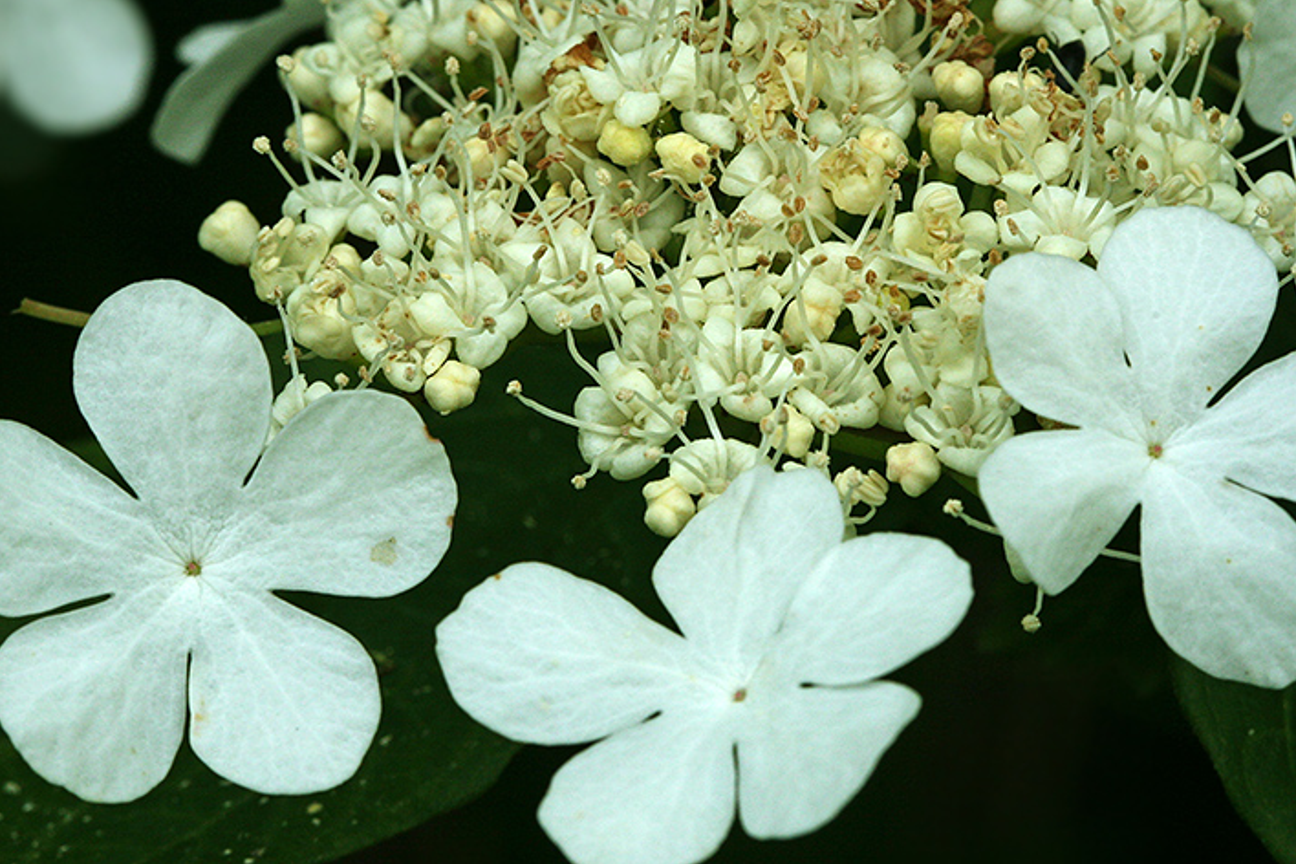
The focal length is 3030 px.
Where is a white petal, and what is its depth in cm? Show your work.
Position in the image: (559, 656)
Endpoints: (438, 639), (705, 681)
Size in the image = sqrt((705 - 438)**2 + (681 - 639)**2) = 270 px
True size ~ 1.1 cm
Distance = focal length * true size / size in the image = 3030 * 1.1 / 270 = 12.3 cm
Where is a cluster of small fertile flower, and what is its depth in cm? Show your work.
Position in the image: (751, 125)
Endpoints: (213, 248), (1245, 10)
Size in the image = sqrt((1245 - 213)**2 + (248 - 10)**2) = 1059 px
True size ~ 4.6 cm
Distance = focal length * true size / size in the image = 3030 * 4.6 / 1059 = 13.2 cm
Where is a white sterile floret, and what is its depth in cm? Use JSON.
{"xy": [185, 555], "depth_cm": 12.5}
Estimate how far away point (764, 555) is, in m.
0.119
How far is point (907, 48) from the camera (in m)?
0.133
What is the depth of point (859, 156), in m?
0.127
